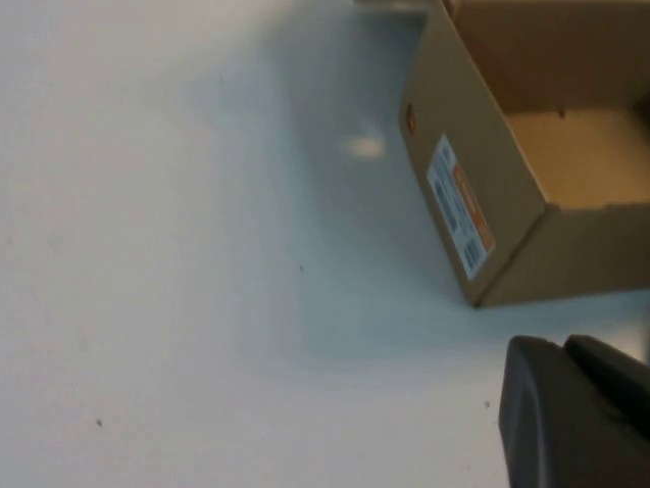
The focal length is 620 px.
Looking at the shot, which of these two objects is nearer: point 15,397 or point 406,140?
point 15,397

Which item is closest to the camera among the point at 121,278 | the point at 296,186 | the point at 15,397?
the point at 15,397

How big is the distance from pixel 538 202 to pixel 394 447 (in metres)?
0.169

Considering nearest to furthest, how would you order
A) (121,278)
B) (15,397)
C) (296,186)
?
1. (15,397)
2. (121,278)
3. (296,186)

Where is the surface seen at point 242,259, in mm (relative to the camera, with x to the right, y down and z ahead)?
(-60, 11, 447)

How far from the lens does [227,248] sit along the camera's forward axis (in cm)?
45.1

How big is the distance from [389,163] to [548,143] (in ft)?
0.493

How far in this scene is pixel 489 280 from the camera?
0.415 metres

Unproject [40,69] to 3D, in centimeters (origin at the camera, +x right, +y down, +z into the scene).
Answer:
(-24.5, -15.0, 53.9)

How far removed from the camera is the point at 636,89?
588 millimetres

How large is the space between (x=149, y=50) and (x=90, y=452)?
0.374 metres

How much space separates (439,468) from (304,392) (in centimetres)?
9.3

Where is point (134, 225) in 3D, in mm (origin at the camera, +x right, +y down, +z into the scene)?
(-139, -14, 452)

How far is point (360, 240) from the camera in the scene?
475mm

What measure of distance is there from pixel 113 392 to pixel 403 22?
48.9 cm

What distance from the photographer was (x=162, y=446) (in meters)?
0.358

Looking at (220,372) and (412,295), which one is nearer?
(220,372)

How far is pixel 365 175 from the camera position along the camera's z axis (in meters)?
0.521

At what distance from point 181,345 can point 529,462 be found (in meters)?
0.349

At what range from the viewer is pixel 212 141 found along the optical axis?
0.518 metres

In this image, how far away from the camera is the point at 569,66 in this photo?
543mm

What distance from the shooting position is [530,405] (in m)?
0.086

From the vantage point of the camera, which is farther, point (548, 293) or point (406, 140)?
point (406, 140)
